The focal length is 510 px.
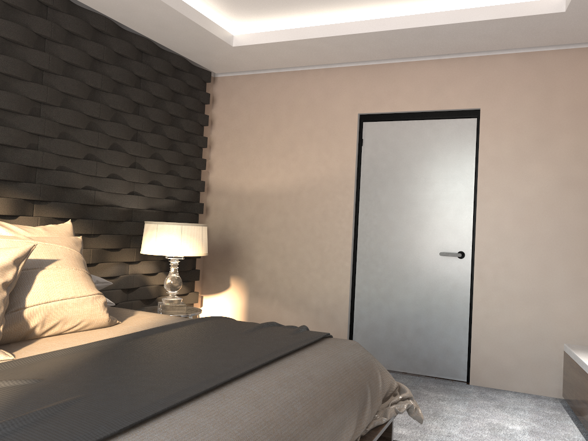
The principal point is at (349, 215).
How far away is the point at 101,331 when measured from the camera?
217 centimetres

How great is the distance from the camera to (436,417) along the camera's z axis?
307cm

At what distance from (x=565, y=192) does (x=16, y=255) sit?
130 inches

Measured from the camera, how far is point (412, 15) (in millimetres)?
3424

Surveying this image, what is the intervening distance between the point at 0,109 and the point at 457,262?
3.15 meters

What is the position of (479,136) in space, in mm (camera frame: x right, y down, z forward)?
(993, -603, 3851)

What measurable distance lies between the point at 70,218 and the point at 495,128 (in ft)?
9.93

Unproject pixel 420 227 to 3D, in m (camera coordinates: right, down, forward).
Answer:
(0.57, 0.10, 4.04)

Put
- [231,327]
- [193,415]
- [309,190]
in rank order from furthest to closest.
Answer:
[309,190], [231,327], [193,415]

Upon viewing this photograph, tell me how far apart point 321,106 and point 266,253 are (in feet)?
4.50

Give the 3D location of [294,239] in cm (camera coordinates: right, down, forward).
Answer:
(-48, 21, 438)

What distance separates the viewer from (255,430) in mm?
1404

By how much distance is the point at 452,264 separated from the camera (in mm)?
3933

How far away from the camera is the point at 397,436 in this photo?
2.75 metres

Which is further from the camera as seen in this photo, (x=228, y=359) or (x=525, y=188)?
(x=525, y=188)

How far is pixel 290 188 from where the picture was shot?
4420 mm

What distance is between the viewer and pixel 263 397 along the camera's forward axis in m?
1.57

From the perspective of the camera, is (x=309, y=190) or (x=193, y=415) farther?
(x=309, y=190)

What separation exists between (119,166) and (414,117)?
7.49 ft

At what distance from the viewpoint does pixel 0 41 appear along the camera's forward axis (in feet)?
9.25

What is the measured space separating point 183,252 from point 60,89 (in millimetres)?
1281

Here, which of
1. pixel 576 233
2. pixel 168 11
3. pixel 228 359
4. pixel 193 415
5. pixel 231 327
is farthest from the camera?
pixel 576 233

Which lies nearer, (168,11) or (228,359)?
(228,359)
